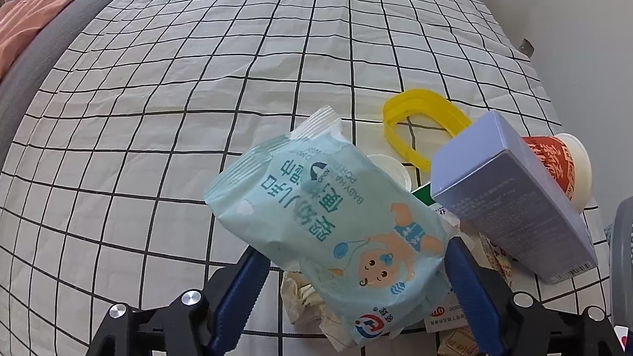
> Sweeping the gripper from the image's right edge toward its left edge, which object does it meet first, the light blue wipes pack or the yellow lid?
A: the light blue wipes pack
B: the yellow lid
B
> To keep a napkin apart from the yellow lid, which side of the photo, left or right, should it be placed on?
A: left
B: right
A
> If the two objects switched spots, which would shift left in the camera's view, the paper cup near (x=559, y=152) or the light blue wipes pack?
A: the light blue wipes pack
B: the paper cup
B
